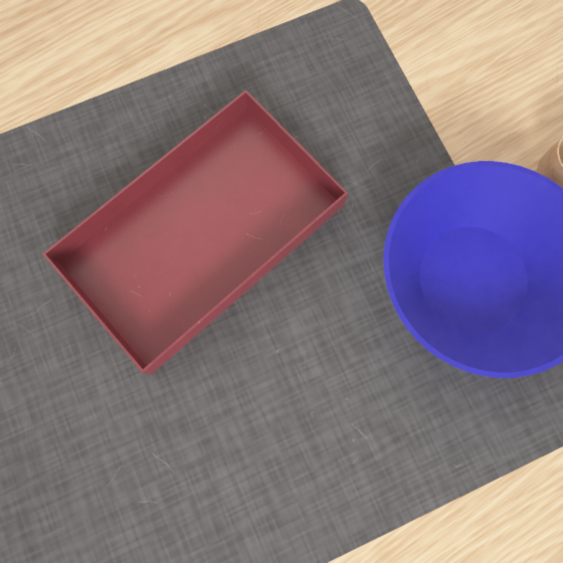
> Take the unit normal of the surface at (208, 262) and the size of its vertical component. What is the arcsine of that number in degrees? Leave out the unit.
90
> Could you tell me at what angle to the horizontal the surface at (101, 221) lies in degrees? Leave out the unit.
89
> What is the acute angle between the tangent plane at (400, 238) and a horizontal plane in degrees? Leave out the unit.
54
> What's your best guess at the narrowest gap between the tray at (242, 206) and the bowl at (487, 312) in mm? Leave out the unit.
40
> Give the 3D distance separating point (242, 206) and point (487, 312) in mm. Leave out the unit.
192
